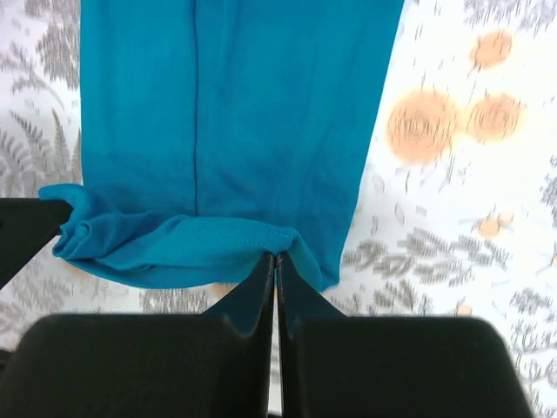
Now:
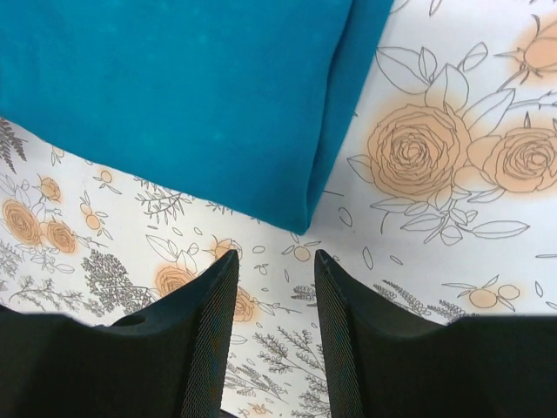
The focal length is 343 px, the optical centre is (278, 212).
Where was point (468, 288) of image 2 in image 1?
[477, 221]
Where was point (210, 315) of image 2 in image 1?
on the gripper
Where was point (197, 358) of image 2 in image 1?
on the gripper
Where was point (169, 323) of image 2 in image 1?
on the gripper
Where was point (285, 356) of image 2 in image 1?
hidden
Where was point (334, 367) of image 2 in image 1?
on the gripper
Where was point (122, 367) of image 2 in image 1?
on the gripper
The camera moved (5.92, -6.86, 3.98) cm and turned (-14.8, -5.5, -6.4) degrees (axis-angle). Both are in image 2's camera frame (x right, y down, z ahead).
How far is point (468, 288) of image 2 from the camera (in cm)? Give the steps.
Same point in image 1: (477, 221)
Lens distortion: small
With the camera's turn undone = (477, 221) rotated by (14.8, 5.5, 6.4) degrees = (531, 155)
Shift in y = 155 - 288 = -133 px
Pixels from centre = 155 - 212 = -57 px
Depth = (focal length * move down - pixels from centre * move ahead) / shift = (343 * (-6.86) - (-57) * 3.98) / (-133) = (-2352.98 - (-226.86)) / (-133) = -2126.12 / (-133) = 16.0 cm
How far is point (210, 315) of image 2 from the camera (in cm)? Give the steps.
Same point in image 1: it moves with the camera, so can't triangulate
Estimated depth: about 8.8 cm
